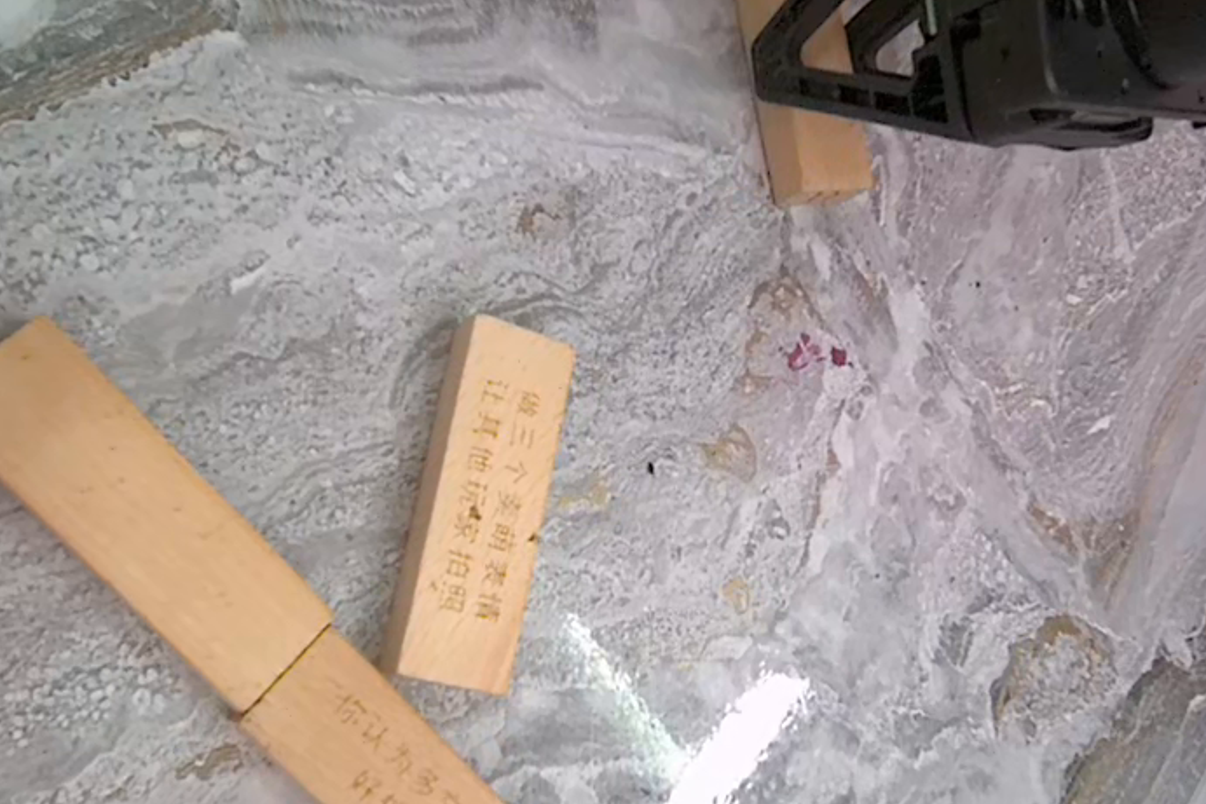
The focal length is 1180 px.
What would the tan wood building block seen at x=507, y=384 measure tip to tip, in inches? That's around 2.9 in.
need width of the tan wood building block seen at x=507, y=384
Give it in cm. Close to 2.7 cm.
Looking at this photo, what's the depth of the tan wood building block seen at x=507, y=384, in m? Depth: 0.258 m.
